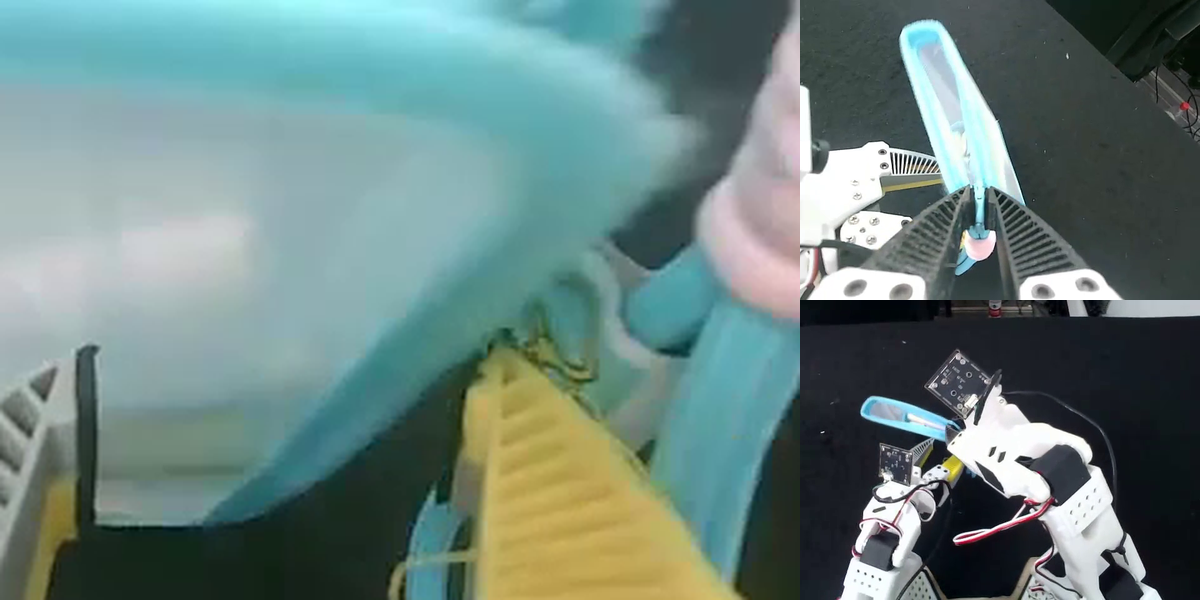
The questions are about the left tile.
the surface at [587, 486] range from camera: 11.1cm
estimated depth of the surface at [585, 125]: 9.0cm
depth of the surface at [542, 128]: 9.0cm
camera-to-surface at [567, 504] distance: 10.8cm
